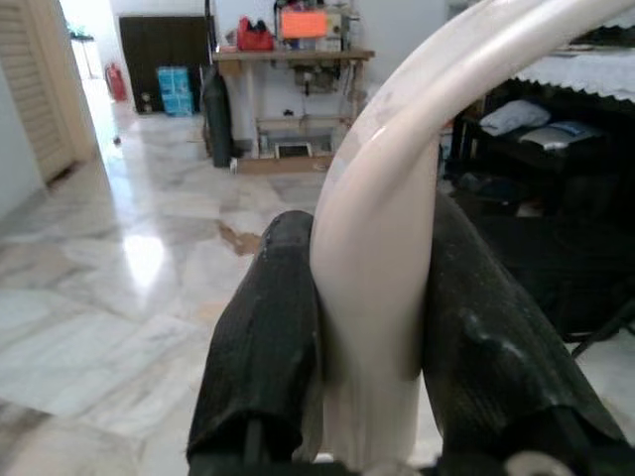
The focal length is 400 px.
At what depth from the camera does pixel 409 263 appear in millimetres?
63

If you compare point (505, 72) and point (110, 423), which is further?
point (110, 423)

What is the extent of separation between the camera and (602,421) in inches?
3.15

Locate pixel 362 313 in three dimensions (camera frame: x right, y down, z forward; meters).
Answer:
(0.007, 0.014, 0.066)

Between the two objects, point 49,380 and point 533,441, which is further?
point 49,380

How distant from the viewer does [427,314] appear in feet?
0.223

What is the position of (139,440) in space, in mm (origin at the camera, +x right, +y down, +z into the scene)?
(-394, 467, 881)

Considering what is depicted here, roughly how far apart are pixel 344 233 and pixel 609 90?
1478 mm

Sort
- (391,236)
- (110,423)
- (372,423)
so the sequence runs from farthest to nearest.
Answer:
(110,423)
(372,423)
(391,236)

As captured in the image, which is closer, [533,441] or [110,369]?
[533,441]

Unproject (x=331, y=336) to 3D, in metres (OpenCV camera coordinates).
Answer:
(0.003, 0.019, 0.070)

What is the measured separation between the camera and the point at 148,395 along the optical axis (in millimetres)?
986

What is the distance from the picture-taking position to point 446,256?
2.66 inches

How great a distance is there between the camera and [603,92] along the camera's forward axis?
3.966ft

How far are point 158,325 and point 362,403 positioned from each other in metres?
1.265

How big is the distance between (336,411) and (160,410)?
1029 millimetres

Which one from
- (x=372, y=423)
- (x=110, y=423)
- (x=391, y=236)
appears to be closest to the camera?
(x=391, y=236)

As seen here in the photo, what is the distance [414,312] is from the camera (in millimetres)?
68

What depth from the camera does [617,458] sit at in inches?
3.23

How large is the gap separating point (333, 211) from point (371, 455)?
0.191ft

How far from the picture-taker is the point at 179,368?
1.061m

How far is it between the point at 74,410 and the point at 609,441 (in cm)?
114.6

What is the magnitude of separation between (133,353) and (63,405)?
0.196 metres
